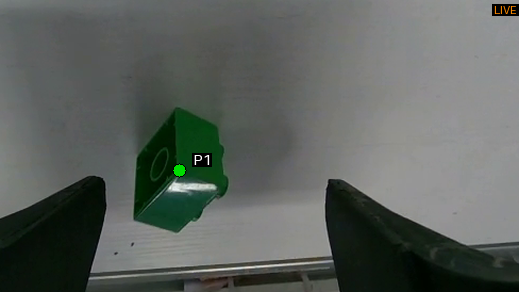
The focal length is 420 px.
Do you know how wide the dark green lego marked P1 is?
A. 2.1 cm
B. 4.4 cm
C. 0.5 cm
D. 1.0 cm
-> B
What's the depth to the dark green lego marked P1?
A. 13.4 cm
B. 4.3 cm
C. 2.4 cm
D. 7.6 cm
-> A
